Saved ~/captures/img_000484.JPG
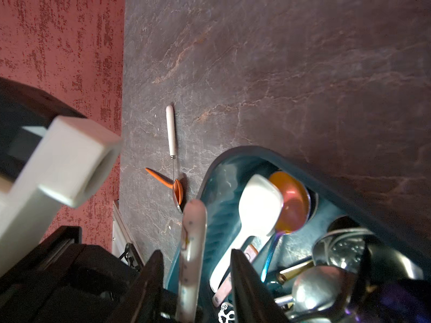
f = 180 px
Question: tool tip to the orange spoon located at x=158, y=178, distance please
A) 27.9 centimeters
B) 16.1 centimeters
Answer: A

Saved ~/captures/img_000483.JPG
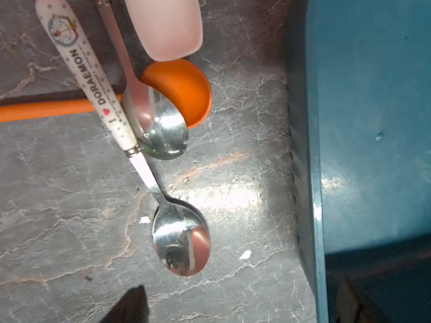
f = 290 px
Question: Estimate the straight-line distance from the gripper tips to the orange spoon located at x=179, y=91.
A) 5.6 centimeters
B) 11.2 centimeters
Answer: B

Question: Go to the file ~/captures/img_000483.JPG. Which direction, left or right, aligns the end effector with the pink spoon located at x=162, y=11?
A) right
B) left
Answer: B

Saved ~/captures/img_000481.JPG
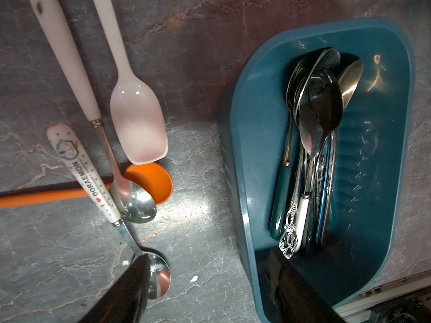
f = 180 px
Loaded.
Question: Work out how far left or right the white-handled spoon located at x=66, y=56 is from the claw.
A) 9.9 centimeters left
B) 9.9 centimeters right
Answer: A

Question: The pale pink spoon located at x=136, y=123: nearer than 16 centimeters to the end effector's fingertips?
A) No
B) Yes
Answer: B

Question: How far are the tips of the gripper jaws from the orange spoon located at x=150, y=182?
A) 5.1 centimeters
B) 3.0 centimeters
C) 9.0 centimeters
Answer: C

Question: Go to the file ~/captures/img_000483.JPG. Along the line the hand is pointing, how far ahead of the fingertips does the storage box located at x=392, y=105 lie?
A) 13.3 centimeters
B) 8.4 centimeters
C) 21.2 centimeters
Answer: A

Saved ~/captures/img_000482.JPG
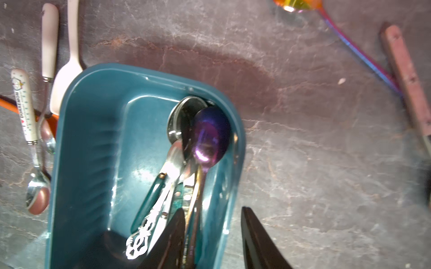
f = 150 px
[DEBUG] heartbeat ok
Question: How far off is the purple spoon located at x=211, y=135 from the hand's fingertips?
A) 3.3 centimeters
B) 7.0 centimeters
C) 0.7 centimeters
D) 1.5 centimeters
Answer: B

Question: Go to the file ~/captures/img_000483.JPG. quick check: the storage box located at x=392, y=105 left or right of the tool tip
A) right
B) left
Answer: A

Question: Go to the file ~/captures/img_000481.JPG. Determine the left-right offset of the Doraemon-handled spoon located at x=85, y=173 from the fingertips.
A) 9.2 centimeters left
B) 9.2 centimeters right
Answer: A

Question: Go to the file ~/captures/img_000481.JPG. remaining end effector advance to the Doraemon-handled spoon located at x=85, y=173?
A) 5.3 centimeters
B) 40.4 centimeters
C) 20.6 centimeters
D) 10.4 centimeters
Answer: A

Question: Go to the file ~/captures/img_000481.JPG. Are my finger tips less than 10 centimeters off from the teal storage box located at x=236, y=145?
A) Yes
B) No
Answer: A

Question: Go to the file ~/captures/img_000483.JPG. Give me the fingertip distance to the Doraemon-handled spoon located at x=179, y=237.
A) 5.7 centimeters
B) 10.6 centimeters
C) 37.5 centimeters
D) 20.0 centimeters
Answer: B

